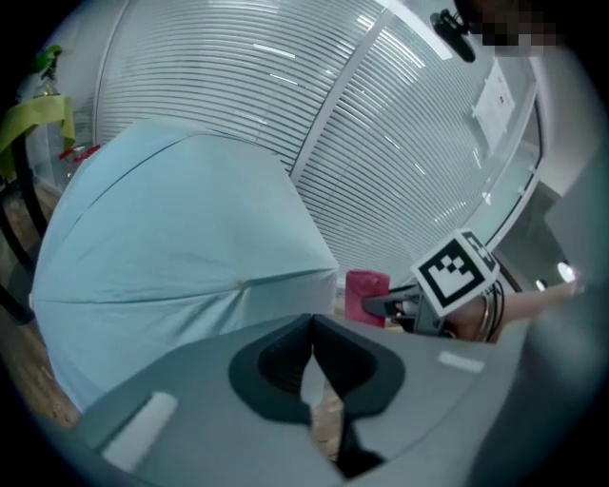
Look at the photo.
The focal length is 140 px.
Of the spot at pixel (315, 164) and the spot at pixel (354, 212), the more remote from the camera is the spot at pixel (354, 212).
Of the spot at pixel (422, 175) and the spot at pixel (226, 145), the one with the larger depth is the spot at pixel (422, 175).
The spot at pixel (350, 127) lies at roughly 42.3 cm from the camera.
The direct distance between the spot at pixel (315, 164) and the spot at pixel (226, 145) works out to 37.0 cm.
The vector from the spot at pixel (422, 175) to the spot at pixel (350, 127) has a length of 42.2 cm.
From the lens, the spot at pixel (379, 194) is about 60.0 cm away.
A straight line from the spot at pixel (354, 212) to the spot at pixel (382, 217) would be 16.1 cm long.
